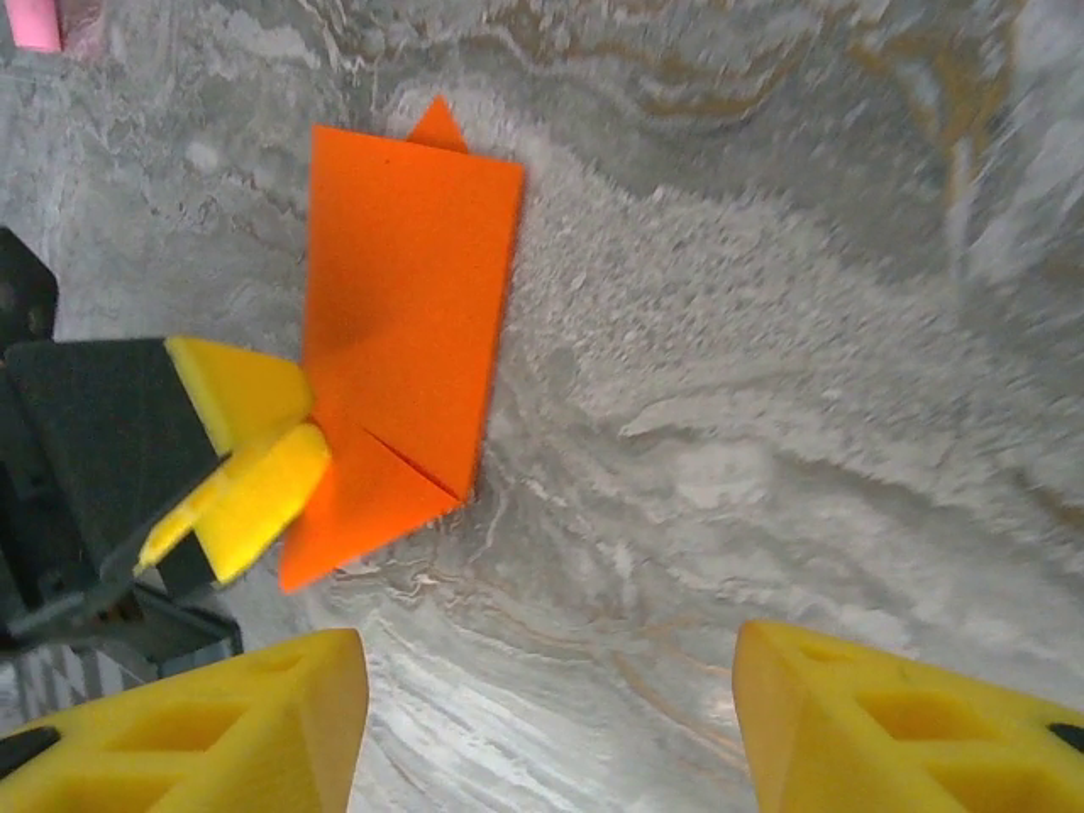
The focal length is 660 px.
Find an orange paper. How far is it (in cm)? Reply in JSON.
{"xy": [398, 322], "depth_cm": 21.4}
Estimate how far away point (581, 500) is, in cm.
17.6
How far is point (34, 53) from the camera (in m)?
0.430
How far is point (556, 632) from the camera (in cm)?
18.8
